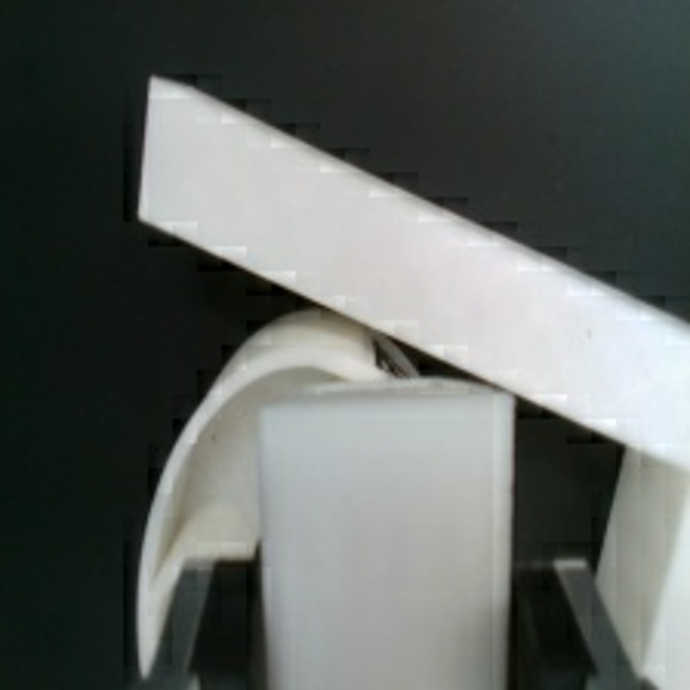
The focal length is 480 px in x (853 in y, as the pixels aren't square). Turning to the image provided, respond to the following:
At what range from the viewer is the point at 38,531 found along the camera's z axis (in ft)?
0.562

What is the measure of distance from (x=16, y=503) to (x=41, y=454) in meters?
0.015

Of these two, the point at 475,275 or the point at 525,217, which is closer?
the point at 475,275

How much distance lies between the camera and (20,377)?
16.5cm

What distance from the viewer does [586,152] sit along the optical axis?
0.151 meters

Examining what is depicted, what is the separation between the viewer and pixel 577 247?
15.5cm

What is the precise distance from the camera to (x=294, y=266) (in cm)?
12.7

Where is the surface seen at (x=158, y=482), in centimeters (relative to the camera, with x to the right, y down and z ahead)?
(-6.6, 2.8, 16.8)

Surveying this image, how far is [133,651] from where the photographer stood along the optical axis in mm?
176

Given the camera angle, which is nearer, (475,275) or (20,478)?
(475,275)

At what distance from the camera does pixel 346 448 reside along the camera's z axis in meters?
0.077

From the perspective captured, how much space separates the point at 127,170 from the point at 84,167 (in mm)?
14

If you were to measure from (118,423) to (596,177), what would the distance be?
0.162 metres

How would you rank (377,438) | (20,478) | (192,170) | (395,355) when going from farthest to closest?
1. (20,478)
2. (395,355)
3. (192,170)
4. (377,438)

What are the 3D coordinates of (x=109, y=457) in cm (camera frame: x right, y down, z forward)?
(-8.2, 2.3, 16.7)

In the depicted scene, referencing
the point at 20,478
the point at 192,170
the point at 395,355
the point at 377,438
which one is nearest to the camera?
the point at 377,438

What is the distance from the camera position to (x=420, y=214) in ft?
0.410

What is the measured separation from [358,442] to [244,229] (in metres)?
0.062

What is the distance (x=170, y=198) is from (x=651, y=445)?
0.133 meters

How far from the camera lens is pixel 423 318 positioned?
12.8 cm

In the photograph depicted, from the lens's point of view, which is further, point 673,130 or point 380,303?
point 673,130

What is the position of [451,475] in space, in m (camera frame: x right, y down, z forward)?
(0.016, 0.012, 0.077)

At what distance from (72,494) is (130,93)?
0.263ft
